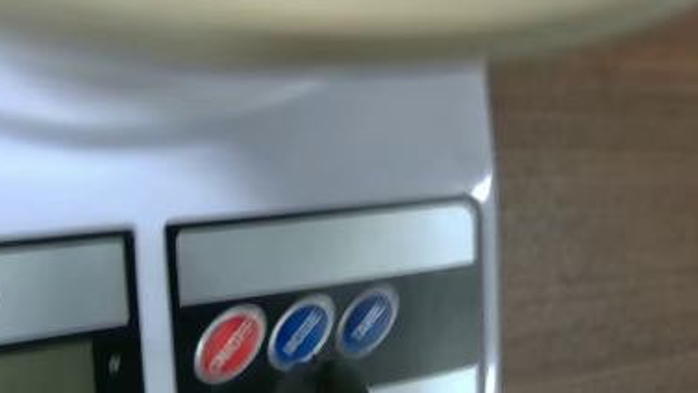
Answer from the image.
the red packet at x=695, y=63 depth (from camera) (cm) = Not in the image
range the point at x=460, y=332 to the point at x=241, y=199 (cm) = 5.8
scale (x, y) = x=349, y=126
